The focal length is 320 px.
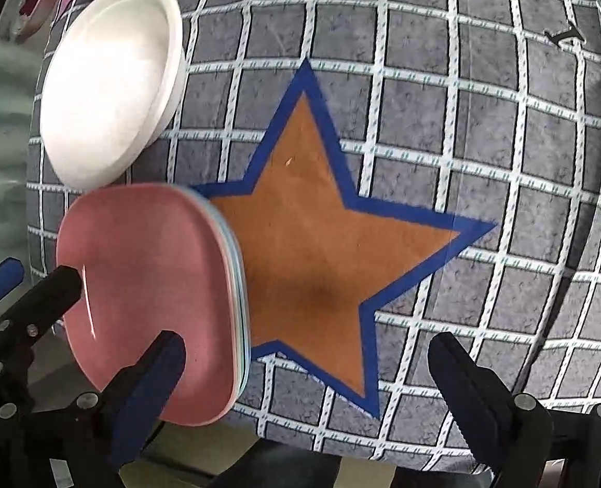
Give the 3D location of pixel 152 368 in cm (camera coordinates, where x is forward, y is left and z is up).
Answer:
(8.5, 4.5, -3.8)

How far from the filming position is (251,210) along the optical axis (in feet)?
0.615

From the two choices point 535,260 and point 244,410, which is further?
point 244,410

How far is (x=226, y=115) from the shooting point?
0.184m

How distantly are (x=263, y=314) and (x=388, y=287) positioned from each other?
7.7 cm

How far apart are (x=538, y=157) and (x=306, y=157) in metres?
0.137

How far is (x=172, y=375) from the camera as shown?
0.099m

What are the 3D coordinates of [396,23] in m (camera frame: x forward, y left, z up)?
(0.151, -0.057, 0.131)

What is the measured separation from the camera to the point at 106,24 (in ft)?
0.543

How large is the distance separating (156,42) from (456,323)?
0.880ft

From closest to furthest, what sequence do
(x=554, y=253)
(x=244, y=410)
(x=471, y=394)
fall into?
(x=471, y=394) → (x=554, y=253) → (x=244, y=410)

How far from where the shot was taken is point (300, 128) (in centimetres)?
17.4

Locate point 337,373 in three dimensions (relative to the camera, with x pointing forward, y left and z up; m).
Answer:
(0.190, -0.023, -0.081)

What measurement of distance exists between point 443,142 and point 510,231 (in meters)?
0.063

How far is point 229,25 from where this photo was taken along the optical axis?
0.573 feet

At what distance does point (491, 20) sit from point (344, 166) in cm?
13.7

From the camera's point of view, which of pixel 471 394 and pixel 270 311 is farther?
pixel 270 311

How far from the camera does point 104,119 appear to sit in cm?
19.1

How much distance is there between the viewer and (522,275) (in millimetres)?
151

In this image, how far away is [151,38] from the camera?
0.175 m

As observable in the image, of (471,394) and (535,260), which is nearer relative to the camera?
(471,394)

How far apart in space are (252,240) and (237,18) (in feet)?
0.492

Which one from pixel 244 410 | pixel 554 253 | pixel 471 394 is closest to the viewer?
pixel 471 394
